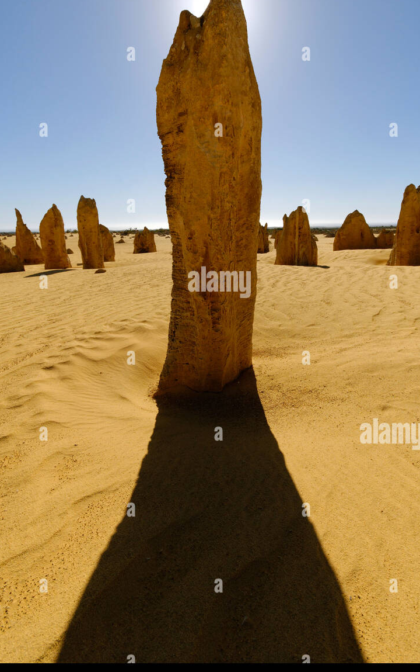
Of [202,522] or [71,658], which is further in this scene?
[202,522]

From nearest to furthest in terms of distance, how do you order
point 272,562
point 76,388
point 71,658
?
point 71,658 → point 272,562 → point 76,388

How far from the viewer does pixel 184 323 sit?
140 inches

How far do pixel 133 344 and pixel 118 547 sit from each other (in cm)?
288

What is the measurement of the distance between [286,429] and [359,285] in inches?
208

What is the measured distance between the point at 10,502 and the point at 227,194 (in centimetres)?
261

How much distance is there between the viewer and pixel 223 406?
11.3ft

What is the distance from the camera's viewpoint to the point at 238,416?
3.30 meters

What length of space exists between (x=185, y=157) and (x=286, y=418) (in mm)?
2360

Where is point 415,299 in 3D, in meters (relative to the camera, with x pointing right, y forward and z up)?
(3.49, 6.18, 0.63)

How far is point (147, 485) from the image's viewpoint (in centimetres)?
238

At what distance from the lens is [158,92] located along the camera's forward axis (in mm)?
3051

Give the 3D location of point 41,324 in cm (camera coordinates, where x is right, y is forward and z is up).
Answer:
(-245, 544, 18)

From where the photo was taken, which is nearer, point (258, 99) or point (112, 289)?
point (258, 99)

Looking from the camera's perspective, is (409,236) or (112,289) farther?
(409,236)

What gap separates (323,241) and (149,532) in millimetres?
29054

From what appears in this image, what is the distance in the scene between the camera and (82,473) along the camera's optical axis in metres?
2.50

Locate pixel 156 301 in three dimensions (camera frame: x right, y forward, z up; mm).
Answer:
(-951, 6522, 627)

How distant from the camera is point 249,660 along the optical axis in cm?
147

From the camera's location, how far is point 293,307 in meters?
6.13

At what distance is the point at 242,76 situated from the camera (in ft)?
9.31

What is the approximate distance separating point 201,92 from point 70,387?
286 cm

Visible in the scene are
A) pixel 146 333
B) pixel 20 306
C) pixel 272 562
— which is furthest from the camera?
pixel 20 306
